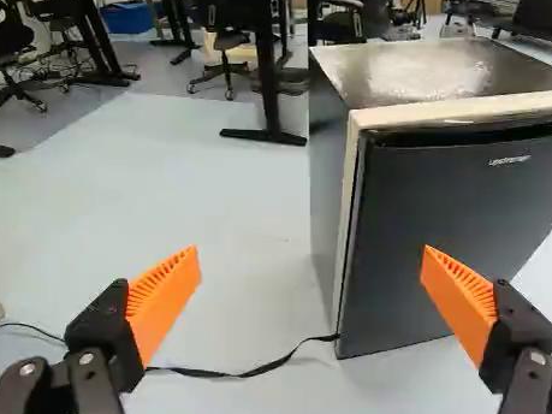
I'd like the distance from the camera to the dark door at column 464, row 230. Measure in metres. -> about 0.51 m
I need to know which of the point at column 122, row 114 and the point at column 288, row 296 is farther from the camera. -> the point at column 122, row 114
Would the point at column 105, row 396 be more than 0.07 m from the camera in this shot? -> yes
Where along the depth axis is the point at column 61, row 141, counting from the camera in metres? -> about 2.03 m
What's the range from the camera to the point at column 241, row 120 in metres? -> about 2.04 m
